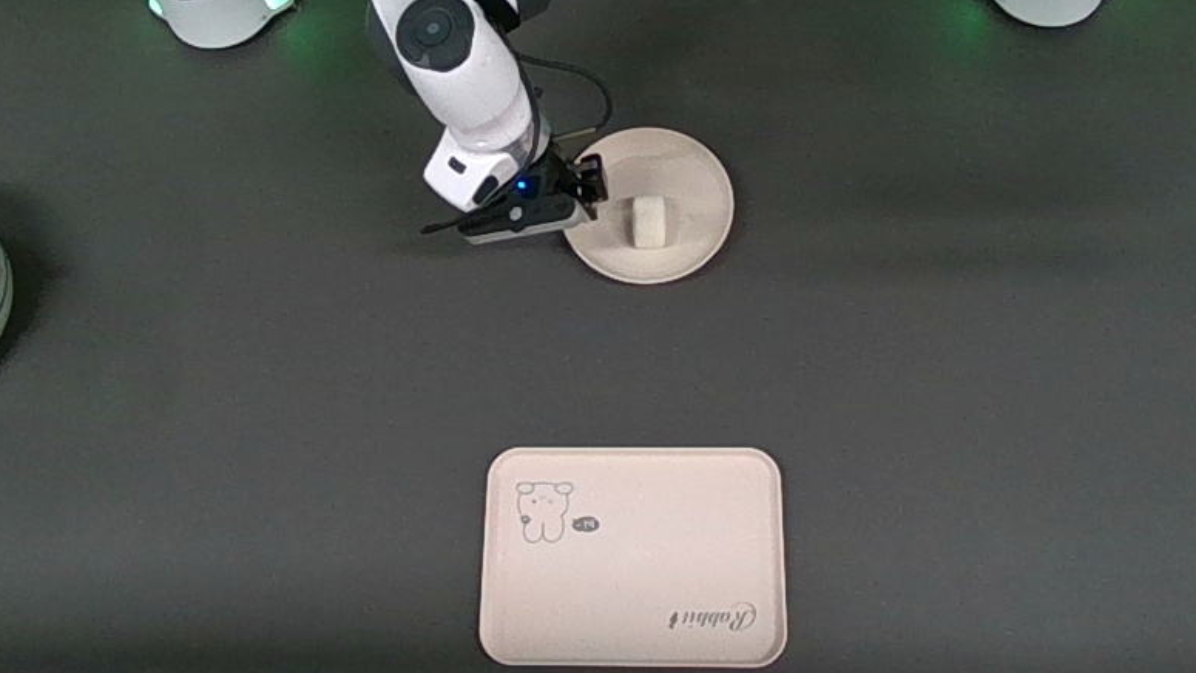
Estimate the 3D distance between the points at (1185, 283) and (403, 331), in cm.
86.3
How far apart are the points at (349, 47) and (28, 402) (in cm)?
55.6
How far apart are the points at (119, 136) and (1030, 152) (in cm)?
108.6
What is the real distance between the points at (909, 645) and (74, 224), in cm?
104.1
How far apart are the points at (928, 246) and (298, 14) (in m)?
0.828
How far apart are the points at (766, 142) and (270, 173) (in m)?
0.592
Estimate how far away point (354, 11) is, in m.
1.275
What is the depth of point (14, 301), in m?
1.144
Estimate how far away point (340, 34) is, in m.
1.265
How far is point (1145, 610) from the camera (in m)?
0.985
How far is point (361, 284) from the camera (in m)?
1.147
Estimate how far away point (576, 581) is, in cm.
101.8
